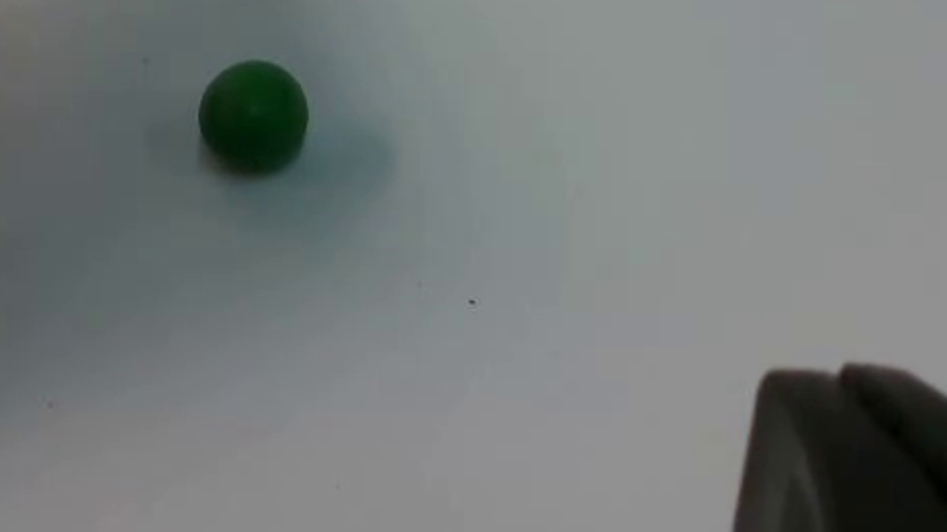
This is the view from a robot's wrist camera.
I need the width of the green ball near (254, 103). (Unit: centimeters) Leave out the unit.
4.3
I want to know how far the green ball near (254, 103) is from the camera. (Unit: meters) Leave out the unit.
0.487
